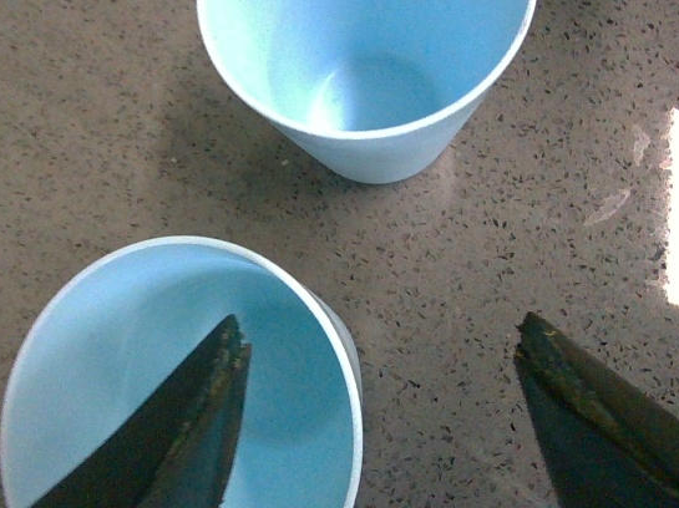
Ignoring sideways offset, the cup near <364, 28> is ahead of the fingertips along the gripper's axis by 11 cm.
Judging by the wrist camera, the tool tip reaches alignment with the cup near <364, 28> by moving up.
